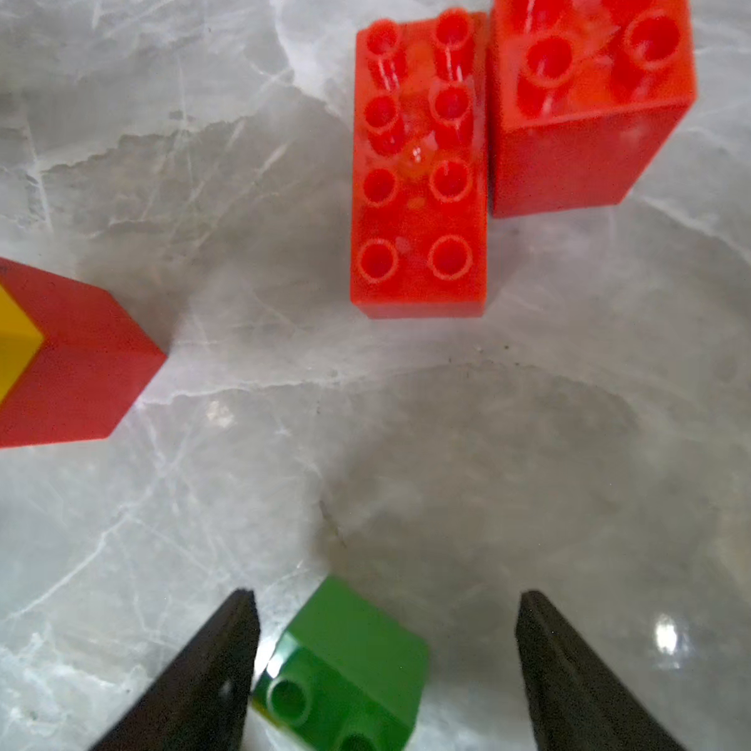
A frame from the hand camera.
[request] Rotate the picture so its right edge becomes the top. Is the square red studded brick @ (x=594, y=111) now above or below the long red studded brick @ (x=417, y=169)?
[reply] Above
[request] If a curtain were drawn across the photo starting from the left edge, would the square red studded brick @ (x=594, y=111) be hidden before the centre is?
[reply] No
